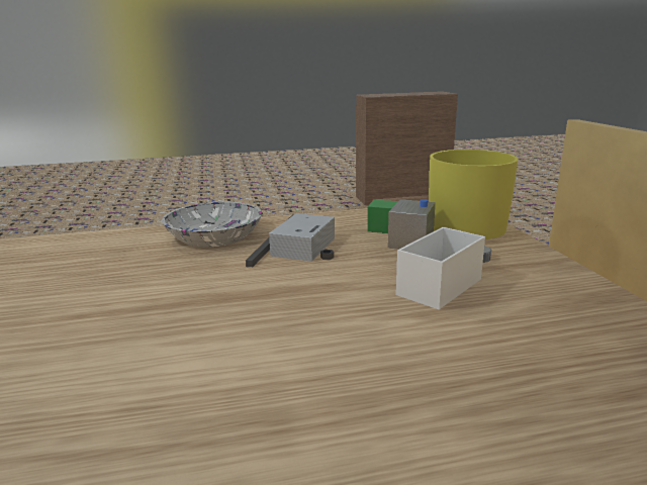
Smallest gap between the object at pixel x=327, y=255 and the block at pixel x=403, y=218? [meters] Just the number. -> 0.080
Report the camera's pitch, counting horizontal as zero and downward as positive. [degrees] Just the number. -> 21
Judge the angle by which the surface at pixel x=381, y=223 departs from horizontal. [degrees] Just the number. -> 90
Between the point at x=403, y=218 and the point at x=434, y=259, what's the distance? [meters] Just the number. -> 0.086
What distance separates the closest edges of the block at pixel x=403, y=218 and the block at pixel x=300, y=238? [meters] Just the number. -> 0.081
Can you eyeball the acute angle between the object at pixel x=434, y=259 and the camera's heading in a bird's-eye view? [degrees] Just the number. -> 42
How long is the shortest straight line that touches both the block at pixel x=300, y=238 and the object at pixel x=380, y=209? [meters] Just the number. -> 0.056
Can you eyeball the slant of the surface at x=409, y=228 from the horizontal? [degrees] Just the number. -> 90
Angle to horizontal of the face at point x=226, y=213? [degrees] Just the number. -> 51
